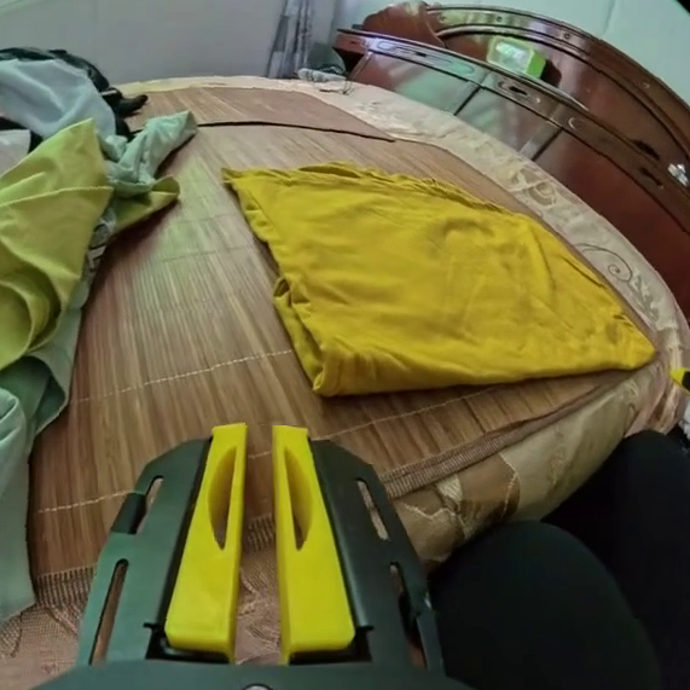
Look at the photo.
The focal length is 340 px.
(1) Depth reading at point [325, 181]? Round it.
Solution: Roughly 51 cm from the viewpoint.
(2) Of point [129, 380] and point [24, 621], which is a longer way from the camera?
Solution: It's point [129, 380].
(3) Distance between point [295, 361] and point [509, 177] please
Round it.
Solution: approx 106 cm
(4) Out of point [336, 382] and point [509, 177], which one is the farther away?
Solution: That's point [509, 177].
